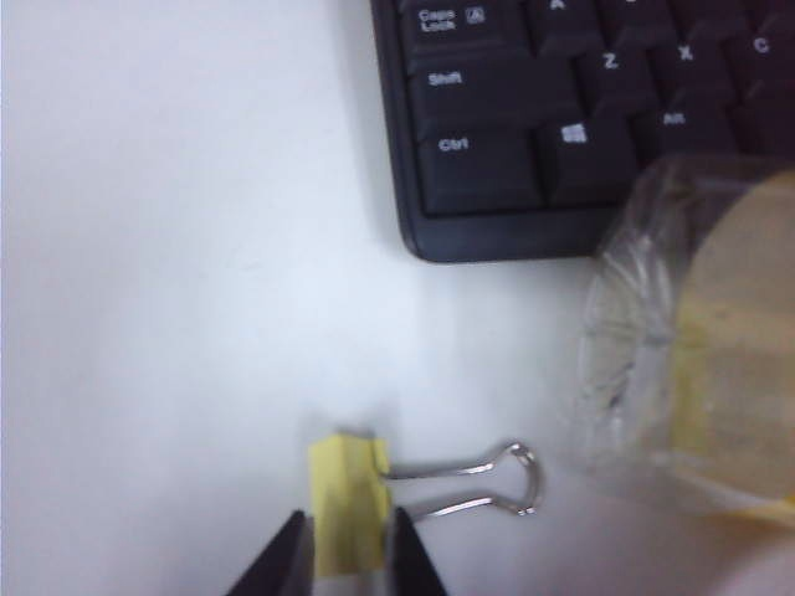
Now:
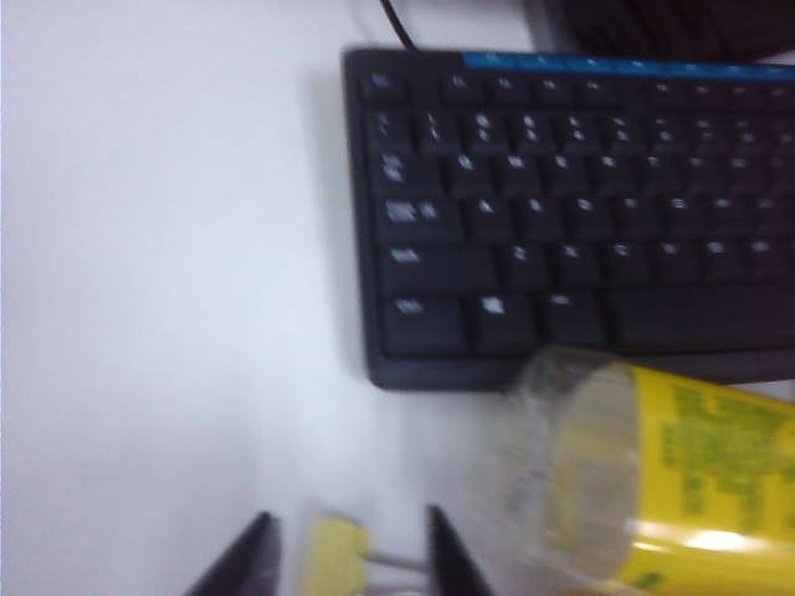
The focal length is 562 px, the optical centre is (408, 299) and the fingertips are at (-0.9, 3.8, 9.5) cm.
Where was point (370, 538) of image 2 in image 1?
[392, 448]
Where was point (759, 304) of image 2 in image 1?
out of view
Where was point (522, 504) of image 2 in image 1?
[627, 394]
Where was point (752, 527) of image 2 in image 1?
out of view
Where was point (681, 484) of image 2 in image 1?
out of view
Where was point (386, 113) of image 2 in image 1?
out of view
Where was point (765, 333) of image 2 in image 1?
out of view
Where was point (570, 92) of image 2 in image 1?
out of view
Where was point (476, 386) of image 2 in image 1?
[554, 249]
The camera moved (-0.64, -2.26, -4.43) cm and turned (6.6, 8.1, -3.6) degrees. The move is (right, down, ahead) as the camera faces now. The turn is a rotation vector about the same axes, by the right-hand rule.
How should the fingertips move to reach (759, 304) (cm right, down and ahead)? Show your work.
Match in image 1: out of view, so can't triangulate
Depth ≈ 19.9 cm
Right of the camera = (x − centre x) × depth ÷ focal length = (759 − 408) × 19.9 ÷ 562 = 12.4 cm
Down from the camera = (y − centre y) × depth ÷ focal length = (304 − 299) × 19.9 ÷ 562 = 0.2 cm
From the fingertips = (right, down, depth) − fingertips = (12.4, 0.2, 19.9) − (-0.9, 3.8, 9.5) = (13.3, -3.6, 10.4) cm
If I closed now, would that point be between the fingertips? no
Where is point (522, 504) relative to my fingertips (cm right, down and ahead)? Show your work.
Match in image 1: (627, 394)
Lens distortion: small
Without the rotation = (627, 394) rotated by (-6.6, -8.1, 3.6) degrees = (536, 468)
Shift in y = 468 − 504 = -36 px
Pixels from centre = 468 − 299 = 169 px
Depth = (focal length × move down − pixels from centre × move ahead) ÷ shift = (562 × (-2.26) − 169 × (-4.43)) ÷ (-36) = (-1270.12 − (-748.67)) ÷ (-36) = -521.45 ÷ (-36) = 14.5 cm
Right of the camera = (x − centre x) × depth ÷ focal length = (522 − 408) × 14.5 ÷ 562 = 2.9 cm
Down from the camera = (y − centre y) × depth ÷ focal length = (504 − 299) × 14.5 ÷ 562 = 5.3 cm
From the fingertips = (right, down, depth) − fingertips = (2.9, 5.3, 14.5) − (-0.9, 3.8, 9.5) = (3.8, 1.5, 5.0) cm
If I closed now, would that point be between the fingertips? no
